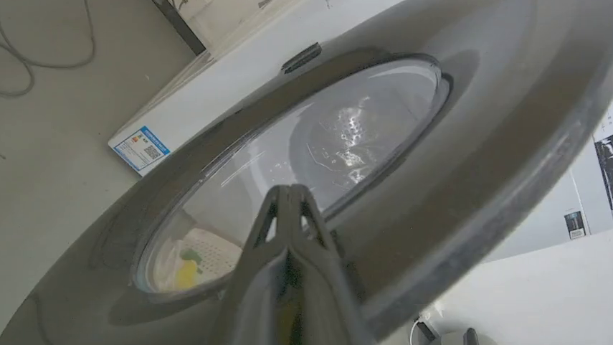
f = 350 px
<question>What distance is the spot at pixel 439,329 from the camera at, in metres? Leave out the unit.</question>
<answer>1.563</answer>
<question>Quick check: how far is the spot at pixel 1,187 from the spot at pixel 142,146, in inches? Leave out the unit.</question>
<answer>9.2</answer>
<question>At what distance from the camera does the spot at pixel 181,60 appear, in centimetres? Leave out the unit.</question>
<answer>98.2</answer>
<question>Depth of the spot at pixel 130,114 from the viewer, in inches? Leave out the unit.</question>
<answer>30.7</answer>
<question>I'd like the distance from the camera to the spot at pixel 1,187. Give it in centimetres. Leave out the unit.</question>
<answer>52.6</answer>
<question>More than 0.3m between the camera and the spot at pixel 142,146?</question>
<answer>yes</answer>
